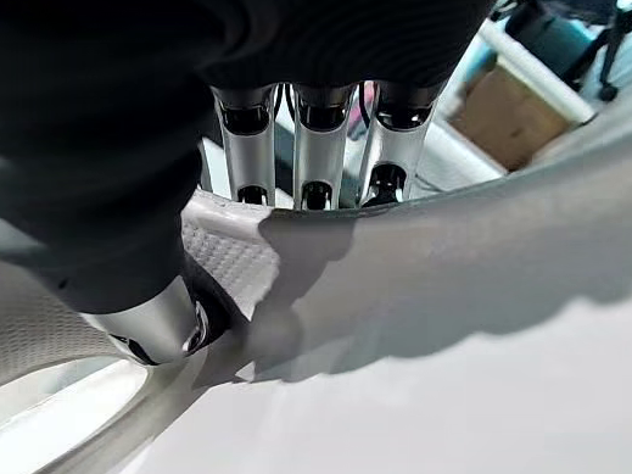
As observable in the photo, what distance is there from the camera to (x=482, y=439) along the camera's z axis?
78mm

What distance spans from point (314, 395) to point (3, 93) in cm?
7.6

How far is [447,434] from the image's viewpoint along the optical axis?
0.078 metres

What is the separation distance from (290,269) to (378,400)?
3.6cm

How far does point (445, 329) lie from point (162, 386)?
3.42 inches

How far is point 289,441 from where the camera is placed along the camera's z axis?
0.261 ft

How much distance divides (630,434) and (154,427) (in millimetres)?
106

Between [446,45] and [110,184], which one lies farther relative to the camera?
[446,45]

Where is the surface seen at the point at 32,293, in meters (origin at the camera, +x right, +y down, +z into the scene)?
(-0.074, 0.015, 0.095)

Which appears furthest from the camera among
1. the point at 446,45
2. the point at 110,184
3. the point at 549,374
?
the point at 549,374

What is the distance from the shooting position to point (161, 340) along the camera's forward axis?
9.2cm

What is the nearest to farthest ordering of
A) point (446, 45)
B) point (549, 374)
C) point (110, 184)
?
1. point (110, 184)
2. point (446, 45)
3. point (549, 374)

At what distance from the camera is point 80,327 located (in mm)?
105

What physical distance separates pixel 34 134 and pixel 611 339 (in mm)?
90

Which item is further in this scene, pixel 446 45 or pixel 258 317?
pixel 258 317

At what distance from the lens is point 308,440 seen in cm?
7.8

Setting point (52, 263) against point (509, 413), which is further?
point (509, 413)

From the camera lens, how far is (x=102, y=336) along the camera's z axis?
111mm

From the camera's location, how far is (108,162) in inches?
1.79

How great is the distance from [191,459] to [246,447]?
16 mm

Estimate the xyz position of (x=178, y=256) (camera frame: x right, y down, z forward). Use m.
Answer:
(-0.027, 0.004, 0.075)

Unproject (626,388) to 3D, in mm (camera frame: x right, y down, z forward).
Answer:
(55, 27, 69)

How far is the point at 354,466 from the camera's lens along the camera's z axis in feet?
0.239
